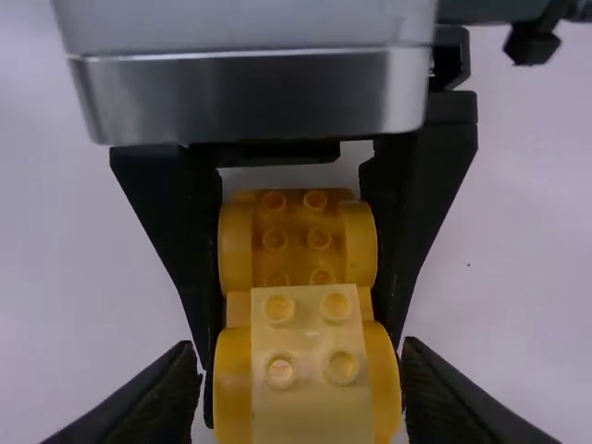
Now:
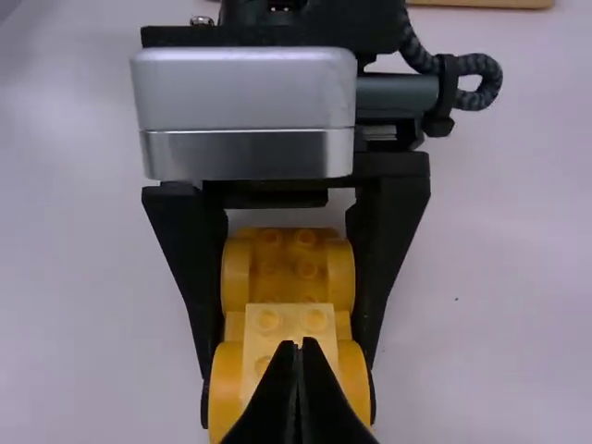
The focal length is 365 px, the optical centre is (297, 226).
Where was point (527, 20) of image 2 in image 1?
out of view
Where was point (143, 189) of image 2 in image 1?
[111, 149]
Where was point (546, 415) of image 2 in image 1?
[575, 388]
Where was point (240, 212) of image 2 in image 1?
[234, 171]
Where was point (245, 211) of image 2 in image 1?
[240, 170]
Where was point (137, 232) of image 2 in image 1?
[113, 194]
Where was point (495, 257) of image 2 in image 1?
[520, 215]
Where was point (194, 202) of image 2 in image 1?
[179, 162]
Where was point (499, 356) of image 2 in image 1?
[525, 326]
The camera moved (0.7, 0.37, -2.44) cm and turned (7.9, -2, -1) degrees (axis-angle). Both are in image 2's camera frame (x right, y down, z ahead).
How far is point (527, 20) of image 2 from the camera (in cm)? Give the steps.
In image 1: out of view, so can't triangulate
Depth by eye ≈ 34.8 cm
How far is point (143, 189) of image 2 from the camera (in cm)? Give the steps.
In image 1: (111, 149)
Lens distortion: small
Corrected for the turn = (111, 149) rotated by (-7.9, 2, 1) degrees = (131, 198)
Shift in x = 131 - 143 = -12 px
Pixels from centre = 131 - 297 = -166 px
Depth = (focal length × move right - pixels from centre × move ahead) / shift = (365 × 0.7 - (-166) × (-2.44)) / (-12) = (255.5 - 405.04) / (-12) = -149.54 / (-12) = 12.5 cm
